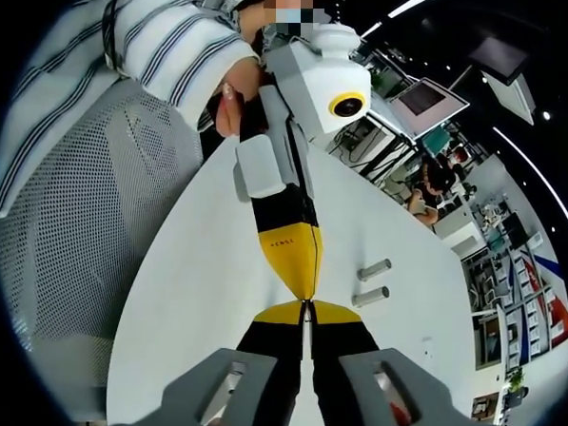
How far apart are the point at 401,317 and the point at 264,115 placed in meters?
0.45

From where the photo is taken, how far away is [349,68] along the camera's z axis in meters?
0.10

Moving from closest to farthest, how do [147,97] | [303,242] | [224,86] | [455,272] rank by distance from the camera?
[303,242] < [224,86] < [147,97] < [455,272]

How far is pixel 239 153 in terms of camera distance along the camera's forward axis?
0.10 meters

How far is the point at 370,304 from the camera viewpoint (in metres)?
0.32

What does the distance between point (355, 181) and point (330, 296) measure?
345 millimetres

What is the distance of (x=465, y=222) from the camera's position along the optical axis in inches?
88.60

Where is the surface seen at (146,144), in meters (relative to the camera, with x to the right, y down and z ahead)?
(-0.172, -0.084, 0.196)

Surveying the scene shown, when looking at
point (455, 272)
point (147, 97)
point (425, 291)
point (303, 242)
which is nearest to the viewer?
point (303, 242)

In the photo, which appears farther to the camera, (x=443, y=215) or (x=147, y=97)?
(x=443, y=215)

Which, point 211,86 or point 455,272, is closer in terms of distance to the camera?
point 211,86

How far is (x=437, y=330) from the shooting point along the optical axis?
0.37 metres

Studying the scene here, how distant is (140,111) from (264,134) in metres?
0.19

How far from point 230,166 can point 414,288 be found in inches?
19.89

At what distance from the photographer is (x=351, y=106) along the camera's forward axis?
0.13 metres

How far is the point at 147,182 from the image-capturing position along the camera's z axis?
0.717 feet

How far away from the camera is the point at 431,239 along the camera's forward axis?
24.75 inches

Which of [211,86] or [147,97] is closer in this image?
[211,86]

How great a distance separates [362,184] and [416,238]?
26.2 centimetres

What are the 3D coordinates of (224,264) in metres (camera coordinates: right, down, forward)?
(-0.076, 0.065, 0.242)

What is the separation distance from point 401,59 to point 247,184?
5.48 meters

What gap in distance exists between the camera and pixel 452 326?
1.359ft

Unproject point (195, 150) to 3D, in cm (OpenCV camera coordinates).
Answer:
(-14.2, -9.9, 29.0)
